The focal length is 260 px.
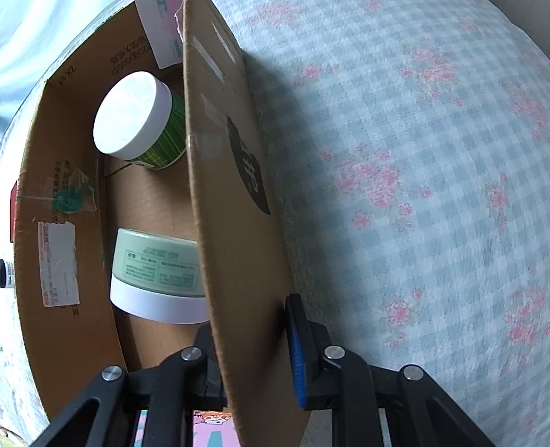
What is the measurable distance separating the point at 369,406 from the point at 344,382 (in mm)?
12

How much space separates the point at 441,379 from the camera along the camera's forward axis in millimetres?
128

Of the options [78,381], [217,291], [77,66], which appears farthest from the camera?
[77,66]

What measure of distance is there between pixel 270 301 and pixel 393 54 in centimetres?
21.2

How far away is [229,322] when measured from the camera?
0.074m

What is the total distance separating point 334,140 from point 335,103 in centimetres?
3.3

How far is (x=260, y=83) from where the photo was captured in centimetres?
20.2

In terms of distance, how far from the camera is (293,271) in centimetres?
17.3

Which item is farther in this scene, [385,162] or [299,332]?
[385,162]

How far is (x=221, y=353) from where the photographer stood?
6.6cm

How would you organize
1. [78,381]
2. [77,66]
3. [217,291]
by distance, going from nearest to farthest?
1. [217,291]
2. [78,381]
3. [77,66]

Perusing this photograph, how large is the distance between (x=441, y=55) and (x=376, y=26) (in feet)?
0.210

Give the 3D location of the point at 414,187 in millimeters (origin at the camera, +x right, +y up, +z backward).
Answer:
(93, 25, -157)

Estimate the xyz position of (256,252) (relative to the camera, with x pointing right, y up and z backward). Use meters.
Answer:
(-0.008, -0.013, -0.113)

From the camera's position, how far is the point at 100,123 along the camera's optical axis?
14.9cm

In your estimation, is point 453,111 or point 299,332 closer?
point 299,332

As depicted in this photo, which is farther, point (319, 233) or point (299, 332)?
point (319, 233)

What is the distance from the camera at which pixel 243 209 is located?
0.364ft

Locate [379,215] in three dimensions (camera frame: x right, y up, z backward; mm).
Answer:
(68, 6, -161)

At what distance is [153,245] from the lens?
0.131 metres

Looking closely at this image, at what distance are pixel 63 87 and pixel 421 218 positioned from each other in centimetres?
35.2

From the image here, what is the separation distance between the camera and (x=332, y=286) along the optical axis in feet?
0.539

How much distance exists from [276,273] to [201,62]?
112 mm
